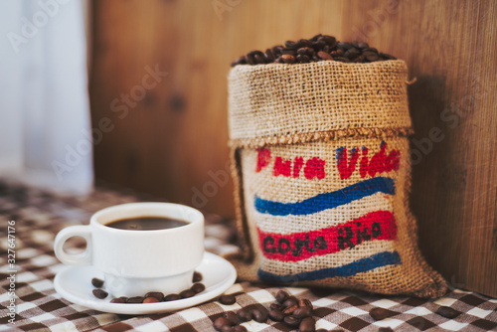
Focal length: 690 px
1. Width of the burlap sack at x=326, y=178 please. Answer in mm. Roughly is fine.
124 millimeters
2. Depth of the burlap sack at x=326, y=178 from the viewer? Answer in mm. Roughly is fine.
466 millimeters
3. distance from camera to the white saucer at x=83, y=288? Answer in mm. Roughly is fine.
467 millimeters
4. How long is the white saucer at x=83, y=288 in reality? Answer in mm. Roughly is fine.
120 millimeters
5. Depth to the white espresso cup at x=139, y=249, please. Answer in mm. Roughly is fine.
439 millimeters
6. Okay, and how long is the pile of coffee beans at x=315, y=52? Answer in mm. Roughly is fine.
114 millimeters
7. How much does the white espresso cup at x=139, y=249 measure along its longest side? Answer in mm. Roughly is fine.
97 millimeters
